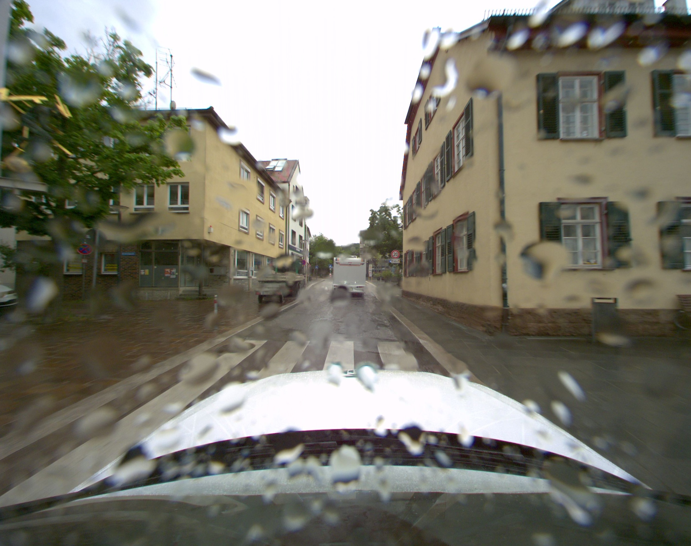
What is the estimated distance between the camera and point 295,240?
33887 millimetres

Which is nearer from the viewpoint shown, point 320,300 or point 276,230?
point 320,300

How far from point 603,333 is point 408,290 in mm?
9954

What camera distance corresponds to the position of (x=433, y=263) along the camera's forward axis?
34.4ft

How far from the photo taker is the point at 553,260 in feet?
19.8

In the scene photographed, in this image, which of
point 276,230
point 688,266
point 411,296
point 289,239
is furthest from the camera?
point 289,239

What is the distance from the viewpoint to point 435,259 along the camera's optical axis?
34.3ft

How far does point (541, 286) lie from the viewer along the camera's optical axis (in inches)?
238

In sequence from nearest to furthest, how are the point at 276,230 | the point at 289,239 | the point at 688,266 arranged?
the point at 688,266
the point at 276,230
the point at 289,239

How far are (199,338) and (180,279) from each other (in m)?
10.2

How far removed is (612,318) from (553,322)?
131 centimetres

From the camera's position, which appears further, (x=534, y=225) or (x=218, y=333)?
(x=218, y=333)

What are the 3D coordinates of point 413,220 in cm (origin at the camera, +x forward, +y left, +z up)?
(1426, -350, 276)

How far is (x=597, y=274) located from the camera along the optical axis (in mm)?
6019

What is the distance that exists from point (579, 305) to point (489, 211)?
295 centimetres

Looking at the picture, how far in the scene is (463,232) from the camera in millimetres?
7890

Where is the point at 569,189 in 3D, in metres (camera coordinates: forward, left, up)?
(6.15, -5.21, 1.92)

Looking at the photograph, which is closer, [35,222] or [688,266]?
[688,266]

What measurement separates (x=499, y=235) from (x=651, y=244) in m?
3.50

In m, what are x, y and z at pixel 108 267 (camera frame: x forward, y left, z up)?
(15.01, 14.04, 0.22)

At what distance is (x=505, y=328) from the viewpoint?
5861mm

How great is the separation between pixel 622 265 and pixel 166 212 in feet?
63.2

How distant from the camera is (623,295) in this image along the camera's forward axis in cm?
597
